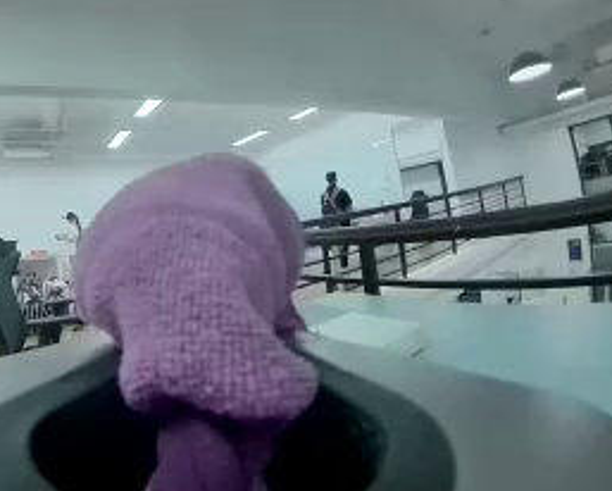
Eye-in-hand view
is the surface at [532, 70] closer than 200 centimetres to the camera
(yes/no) no
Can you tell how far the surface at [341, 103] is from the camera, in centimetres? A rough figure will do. Looks like 361 centimetres.
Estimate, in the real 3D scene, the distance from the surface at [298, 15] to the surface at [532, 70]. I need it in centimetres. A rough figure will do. It comes to 261 centimetres.
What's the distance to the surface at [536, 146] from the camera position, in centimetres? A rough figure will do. About 618 centimetres from the camera.
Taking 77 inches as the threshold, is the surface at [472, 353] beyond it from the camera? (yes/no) no
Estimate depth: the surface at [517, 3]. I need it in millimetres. Roughly 3517 millimetres.
